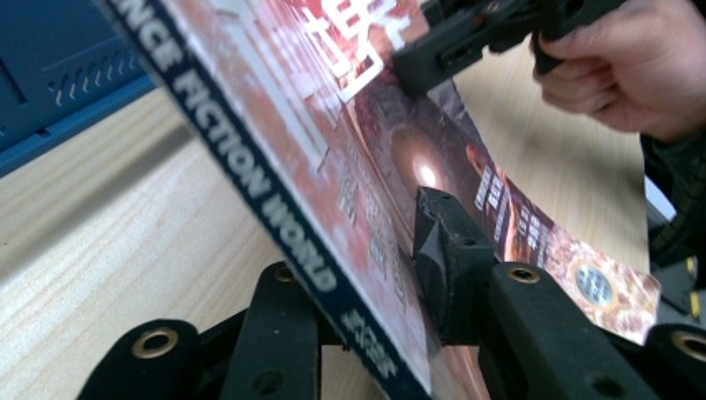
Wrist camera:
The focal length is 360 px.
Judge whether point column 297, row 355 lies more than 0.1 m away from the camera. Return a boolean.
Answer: False
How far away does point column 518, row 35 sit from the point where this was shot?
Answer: 0.16 m.
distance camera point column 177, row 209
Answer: 0.17 m.
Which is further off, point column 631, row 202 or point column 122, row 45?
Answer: Point column 631, row 202.
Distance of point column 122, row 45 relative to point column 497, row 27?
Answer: 0.17 m.
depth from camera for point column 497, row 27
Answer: 0.16 m.
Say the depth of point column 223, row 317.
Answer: 0.15 m.
